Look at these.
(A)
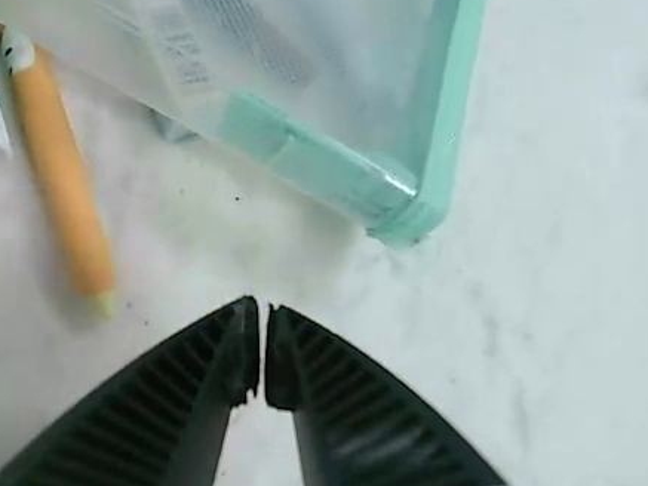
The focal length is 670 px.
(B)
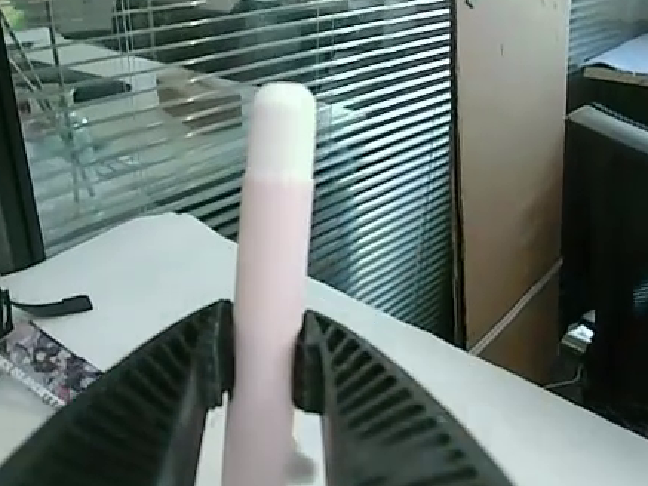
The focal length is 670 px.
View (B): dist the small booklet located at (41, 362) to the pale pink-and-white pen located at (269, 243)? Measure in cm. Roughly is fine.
Around 44 cm.
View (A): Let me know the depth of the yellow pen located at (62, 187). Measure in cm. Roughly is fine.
Close to 16 cm.
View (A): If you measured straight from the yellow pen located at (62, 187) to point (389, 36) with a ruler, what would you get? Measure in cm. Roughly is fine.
My estimate is 12 cm.
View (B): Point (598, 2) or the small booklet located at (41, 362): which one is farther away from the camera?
The more distant is point (598, 2).
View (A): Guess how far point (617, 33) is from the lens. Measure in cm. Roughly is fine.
About 28 cm.
